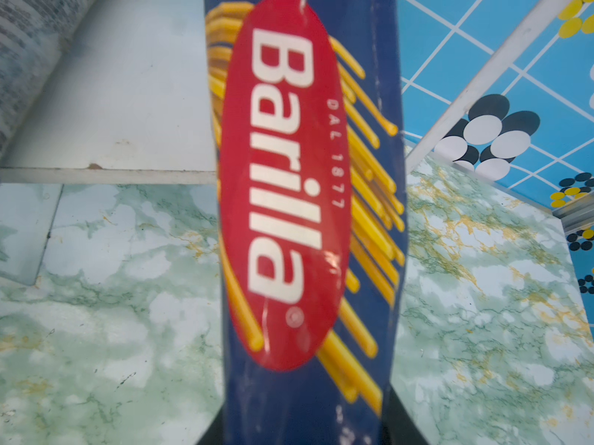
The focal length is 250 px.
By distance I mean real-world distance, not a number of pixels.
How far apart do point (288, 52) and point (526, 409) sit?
0.425 meters

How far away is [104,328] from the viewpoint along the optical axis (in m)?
0.233

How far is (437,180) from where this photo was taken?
1.348 ft

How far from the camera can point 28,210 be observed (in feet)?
0.855

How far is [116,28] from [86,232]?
0.617 ft

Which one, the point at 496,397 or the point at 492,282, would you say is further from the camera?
the point at 492,282

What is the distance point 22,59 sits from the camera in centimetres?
11.5

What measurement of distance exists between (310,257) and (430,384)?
299 mm

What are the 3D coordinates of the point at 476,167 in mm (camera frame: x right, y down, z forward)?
(350, -102, 468)

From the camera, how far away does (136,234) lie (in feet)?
0.893

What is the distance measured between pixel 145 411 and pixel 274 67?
0.266 m

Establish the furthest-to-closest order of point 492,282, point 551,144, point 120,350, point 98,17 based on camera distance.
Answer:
point 551,144
point 492,282
point 120,350
point 98,17

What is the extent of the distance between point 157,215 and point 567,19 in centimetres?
53.2

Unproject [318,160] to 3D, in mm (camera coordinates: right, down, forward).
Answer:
(6, -15, 64)

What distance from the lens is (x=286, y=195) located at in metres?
0.063

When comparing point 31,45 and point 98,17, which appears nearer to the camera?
point 31,45

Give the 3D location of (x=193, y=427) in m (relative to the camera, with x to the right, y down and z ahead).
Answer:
(-0.086, 0.161, 0.217)

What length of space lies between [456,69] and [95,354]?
54.0 cm

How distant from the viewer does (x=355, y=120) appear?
0.216ft

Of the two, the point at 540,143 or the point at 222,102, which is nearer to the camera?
the point at 222,102

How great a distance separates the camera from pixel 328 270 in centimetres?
6.3

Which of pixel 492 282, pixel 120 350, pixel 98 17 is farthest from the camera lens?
pixel 492 282

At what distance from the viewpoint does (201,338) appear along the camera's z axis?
245mm
